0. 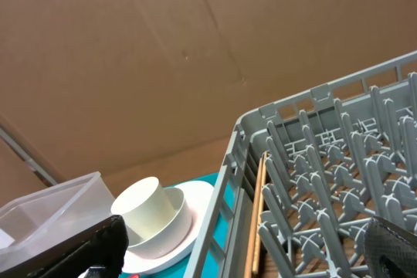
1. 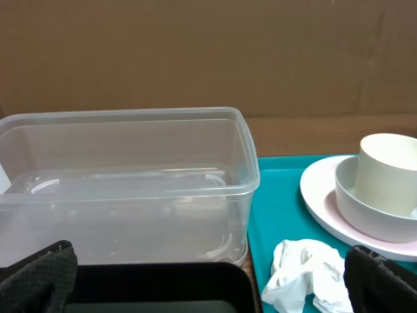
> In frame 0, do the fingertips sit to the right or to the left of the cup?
Right.
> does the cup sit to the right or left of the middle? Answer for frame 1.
Right.
